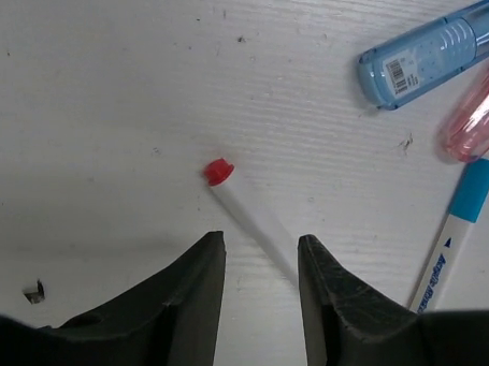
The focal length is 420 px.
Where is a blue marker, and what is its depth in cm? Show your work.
Pixel: (407, 66)
Edges: (437, 19), (462, 70)
Apparent size = √((462 - 437)² + (70 - 19)²) = 57 px
Physical size ≈ 2.4 cm
Distance = focal length · physical size / apparent size = 420 · 2.4 / 57 = 17.7 cm
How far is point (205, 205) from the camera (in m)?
0.18
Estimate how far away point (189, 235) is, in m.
0.18
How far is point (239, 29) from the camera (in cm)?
16.6
